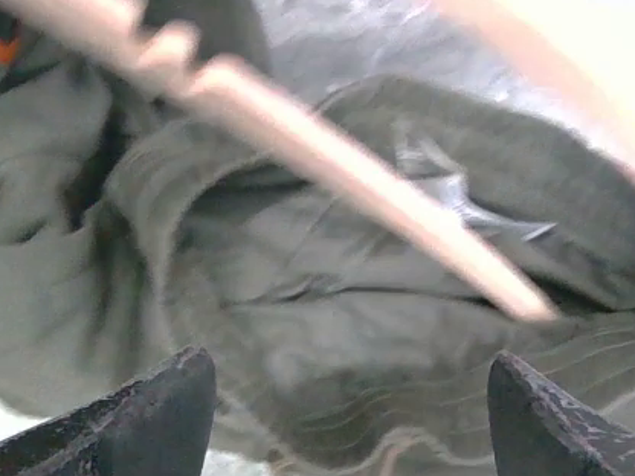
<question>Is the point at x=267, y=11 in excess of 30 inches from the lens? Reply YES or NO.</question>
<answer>NO</answer>
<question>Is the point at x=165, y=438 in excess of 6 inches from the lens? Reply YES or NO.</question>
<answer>NO</answer>
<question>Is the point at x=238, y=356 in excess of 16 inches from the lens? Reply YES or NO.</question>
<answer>NO</answer>
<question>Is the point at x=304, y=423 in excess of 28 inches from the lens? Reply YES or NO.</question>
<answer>NO</answer>
